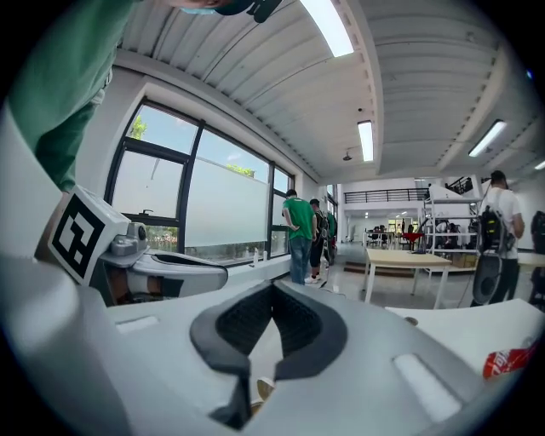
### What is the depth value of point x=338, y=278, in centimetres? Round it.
248

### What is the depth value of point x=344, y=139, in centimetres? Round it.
214

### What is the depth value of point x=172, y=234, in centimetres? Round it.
136

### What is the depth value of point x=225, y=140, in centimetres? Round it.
191

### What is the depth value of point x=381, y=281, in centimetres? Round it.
208

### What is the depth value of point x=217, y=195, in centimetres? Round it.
186

